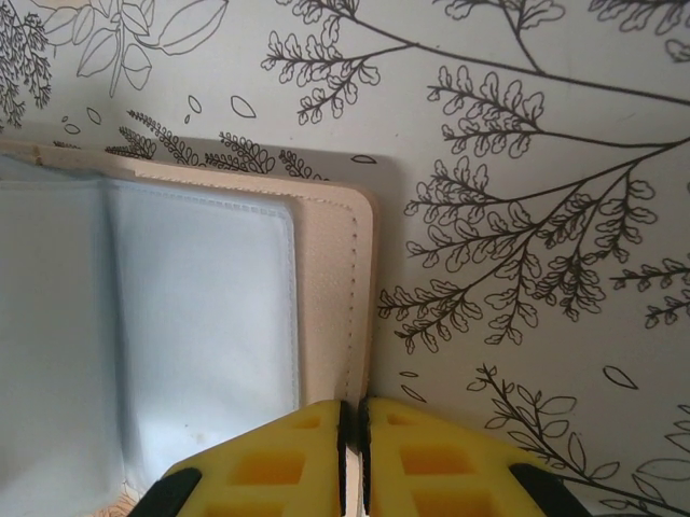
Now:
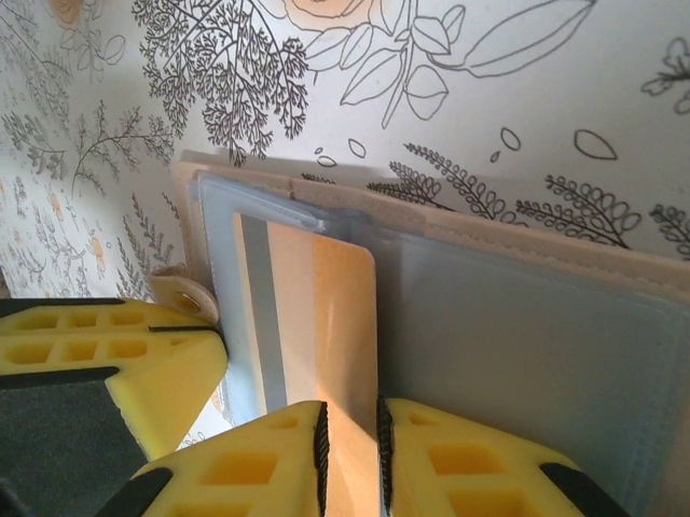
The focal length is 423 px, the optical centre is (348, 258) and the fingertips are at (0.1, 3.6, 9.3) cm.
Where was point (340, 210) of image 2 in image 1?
[78, 171]
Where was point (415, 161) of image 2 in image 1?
[136, 125]
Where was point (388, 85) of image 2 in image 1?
[110, 60]
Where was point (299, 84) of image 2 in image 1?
[42, 57]
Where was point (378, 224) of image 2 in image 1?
[109, 180]
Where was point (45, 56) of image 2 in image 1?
out of view
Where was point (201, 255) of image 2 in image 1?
out of view
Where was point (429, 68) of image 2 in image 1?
[136, 46]
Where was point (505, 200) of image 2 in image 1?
[198, 154]
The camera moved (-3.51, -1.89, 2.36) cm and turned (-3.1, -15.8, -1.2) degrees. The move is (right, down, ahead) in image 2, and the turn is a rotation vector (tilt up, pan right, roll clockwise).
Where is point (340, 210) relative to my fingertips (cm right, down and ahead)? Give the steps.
Match in image 1: (78, 171)
Lens distortion: small
Without the rotation = (78, 171) rotated by (3.1, 15.8, 1.2) degrees = (220, 155)
Disparity in x = 220 − 340 = -120 px
Pixels from centre = 220 − 348 = -128 px
Depth = (focal length × move right − pixels from centre × move ahead) / disparity = (423 × (-3.51) − (-128) × 2.36) / (-120) = (-1484.73 − (-302.08)) / (-120) = -1182.65 / (-120) = 9.9 cm
Right of the camera = (x − centre x) × depth / focal length = (340 − 348) × 9.9 / 423 = -0.2 cm
Down from the camera = (y − centre y) × depth / focal length = (210 − 258) × 9.9 / 423 = -1.1 cm
From the fingertips = (right, down, depth) − fingertips = (-0.2, -1.1, 9.9) − (0.1, 3.6, 9.3) = (-0.3, -4.7, 0.6) cm
Between the fingers? no
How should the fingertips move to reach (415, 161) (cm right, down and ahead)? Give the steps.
Match in image 1: (136, 125)
Lens distortion: small
Without the rotation = (136, 125) rotated by (3.1, 15.8, 1.2) degrees = (268, 110)
Disparity in x = 268 − 415 = -147 px
Pixels from centre = 268 − 348 = -80 px
Depth = (focal length × move right − pixels from centre × move ahead) / disparity = (423 × (-3.51) − (-80) × 2.36) / (-147) = (-1484.73 − (-188.8)) / (-147) = -1295.93 / (-147) = 8.8 cm
Right of the camera = (x − centre x) × depth / focal length = (415 − 348) × 8.8 / 423 = 1.4 cm
Down from the camera = (y − centre y) × depth / focal length = (161 − 258) × 8.8 / 423 = -2.0 cm
From the fingertips = (right, down, depth) − fingertips = (1.4, -2.0, 8.8) − (0.1, 3.6, 9.3) = (1.3, -5.6, -0.5) cm
Between the fingers? no
